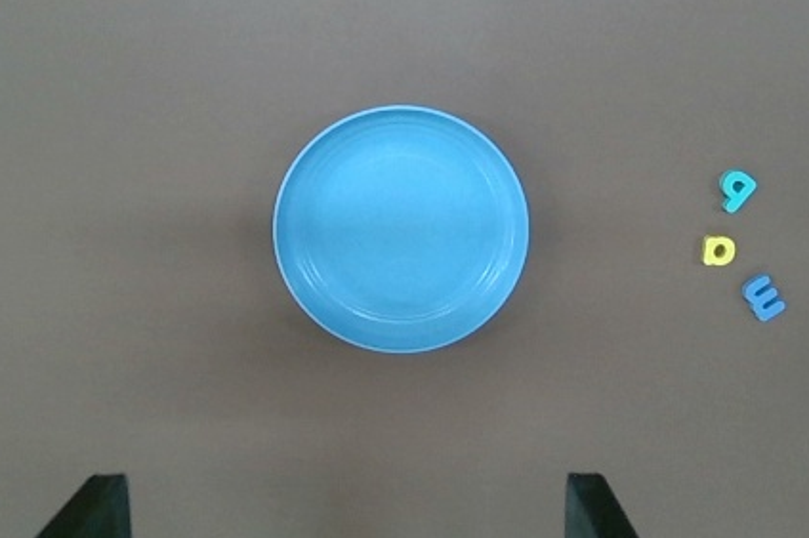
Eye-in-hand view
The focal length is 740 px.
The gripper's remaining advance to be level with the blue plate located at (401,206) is 43 centimeters.
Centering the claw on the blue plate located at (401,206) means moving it 1 centimeter right and 3 centimeters up.
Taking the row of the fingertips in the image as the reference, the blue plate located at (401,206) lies above it.
